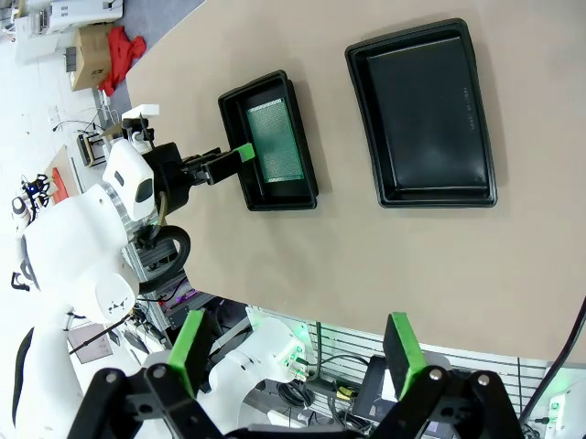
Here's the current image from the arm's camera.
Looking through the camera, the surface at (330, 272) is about 51 cm away.
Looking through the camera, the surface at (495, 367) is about 52 cm away.
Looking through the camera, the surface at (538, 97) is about 24 cm away.
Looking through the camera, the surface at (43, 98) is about 233 cm away.
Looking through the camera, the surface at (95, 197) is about 33 cm away.
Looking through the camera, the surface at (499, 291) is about 34 cm away.
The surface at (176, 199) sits 40 cm from the camera.
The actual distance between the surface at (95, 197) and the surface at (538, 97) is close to 49 cm.
